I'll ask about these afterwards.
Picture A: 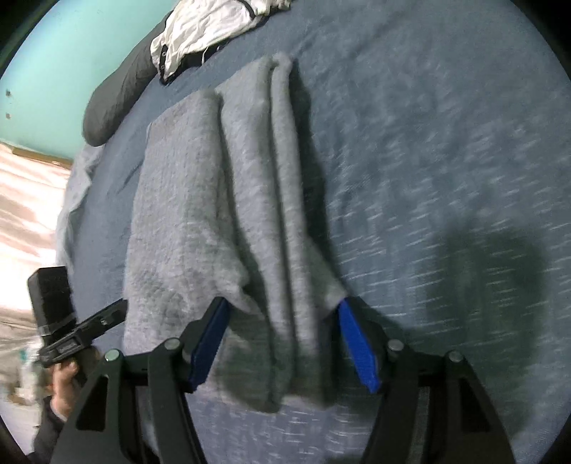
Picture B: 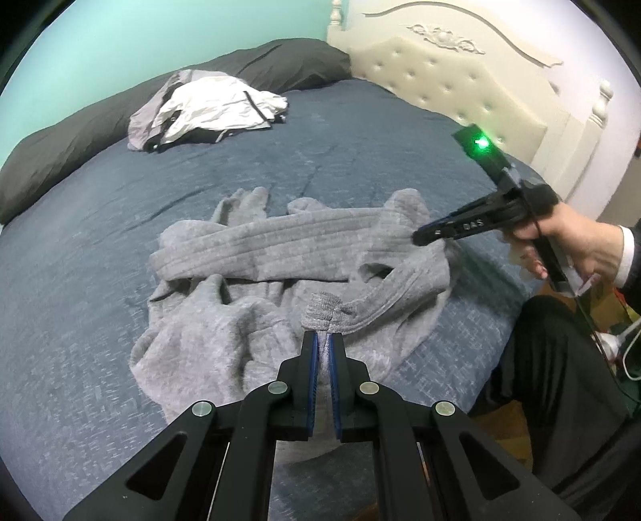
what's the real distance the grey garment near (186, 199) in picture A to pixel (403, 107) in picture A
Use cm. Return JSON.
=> {"value_cm": 17.3}
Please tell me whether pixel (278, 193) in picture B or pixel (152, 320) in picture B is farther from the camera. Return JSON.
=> {"value": "pixel (278, 193) in picture B"}
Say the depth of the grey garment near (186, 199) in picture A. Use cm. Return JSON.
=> {"value_cm": 14.8}
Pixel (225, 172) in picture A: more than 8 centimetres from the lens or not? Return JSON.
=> {"value": true}
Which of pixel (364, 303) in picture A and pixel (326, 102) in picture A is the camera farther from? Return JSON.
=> {"value": "pixel (326, 102) in picture A"}
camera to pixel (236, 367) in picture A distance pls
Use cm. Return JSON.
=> {"value_cm": 10.7}
